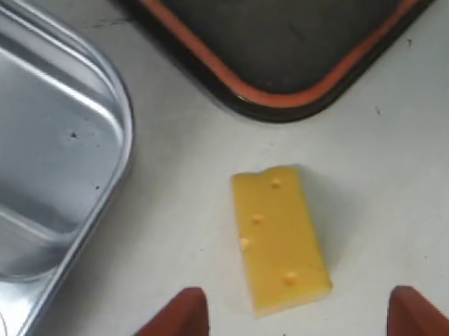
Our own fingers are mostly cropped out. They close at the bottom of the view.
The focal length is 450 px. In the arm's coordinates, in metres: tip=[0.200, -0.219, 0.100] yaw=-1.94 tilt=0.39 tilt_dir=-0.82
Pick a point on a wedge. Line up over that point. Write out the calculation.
Wedge: pixel (279, 239)
Spot straight below the gripper: (269, 279)
Error right in the image ≈ 0.005 m
Error up in the image ≈ 0.015 m
Image right, in the arm's axes = (cos(yaw), sin(yaw)) = (cos(-1.94), sin(-1.94)) = (-0.361, -0.933)
Image up, in the arm's axes = (-sin(yaw), cos(yaw)) = (0.933, -0.361)
Move = error right × image right + error up × image up = 0.005 × (-0.361, -0.933) + 0.015 × (0.933, -0.361) = (0.012, -0.010) m
Target = tip + move = (0.200, -0.219) + (0.012, -0.010) = (0.212, -0.229) m
Distance to move = √(0.012² + (-0.010)²) = 0.016 m
Lined up already (within 0.02 m)? 0.016 < 0.02, so yes
